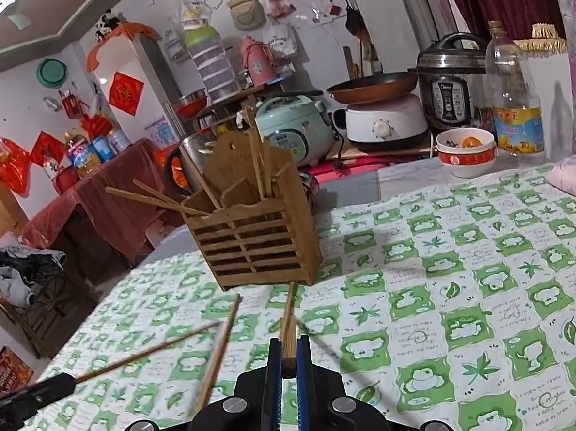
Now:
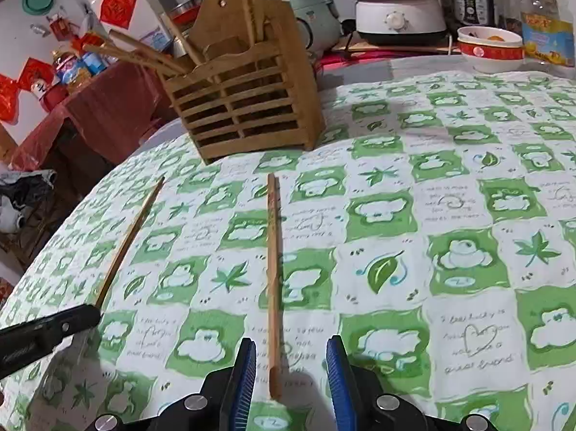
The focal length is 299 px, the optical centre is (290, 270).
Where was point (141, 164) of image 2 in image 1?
[160, 276]
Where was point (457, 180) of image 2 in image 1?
[424, 316]
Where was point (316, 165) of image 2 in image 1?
[316, 303]
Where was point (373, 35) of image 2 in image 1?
[362, 143]
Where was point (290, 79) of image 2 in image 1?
[293, 229]
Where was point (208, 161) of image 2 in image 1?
[224, 288]
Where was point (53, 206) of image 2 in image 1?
[61, 287]
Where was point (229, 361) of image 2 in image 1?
out of view
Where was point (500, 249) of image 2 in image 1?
[451, 372]
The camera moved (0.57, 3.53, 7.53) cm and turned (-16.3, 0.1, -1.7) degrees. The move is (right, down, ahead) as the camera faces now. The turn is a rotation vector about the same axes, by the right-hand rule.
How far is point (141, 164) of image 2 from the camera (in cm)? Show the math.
Match in image 1: (160, 276)
Lens distortion: too large to triangulate
Estimated depth ≈ 44.9 cm
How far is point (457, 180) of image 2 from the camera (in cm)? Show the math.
Match in image 1: (424, 316)
Lens distortion: too large to triangulate
Estimated depth ≈ 17.7 cm
